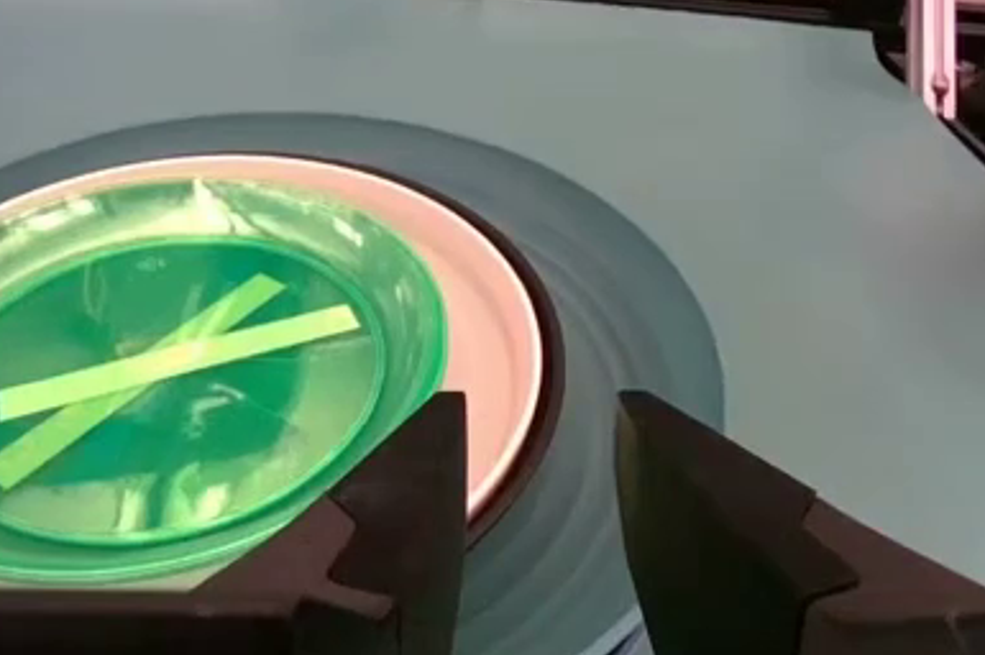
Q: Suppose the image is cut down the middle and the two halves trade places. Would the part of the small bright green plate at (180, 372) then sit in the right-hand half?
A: Yes.
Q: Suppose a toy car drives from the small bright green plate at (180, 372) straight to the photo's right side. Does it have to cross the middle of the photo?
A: Yes.
